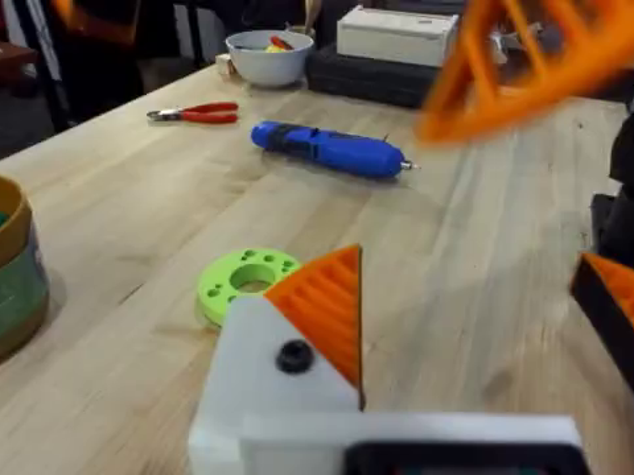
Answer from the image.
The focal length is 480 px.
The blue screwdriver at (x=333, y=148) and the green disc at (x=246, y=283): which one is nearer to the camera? green disc
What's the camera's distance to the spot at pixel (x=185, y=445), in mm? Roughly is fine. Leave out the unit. 306
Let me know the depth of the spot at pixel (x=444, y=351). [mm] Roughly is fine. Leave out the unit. 364
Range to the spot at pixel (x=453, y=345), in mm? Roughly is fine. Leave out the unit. 369
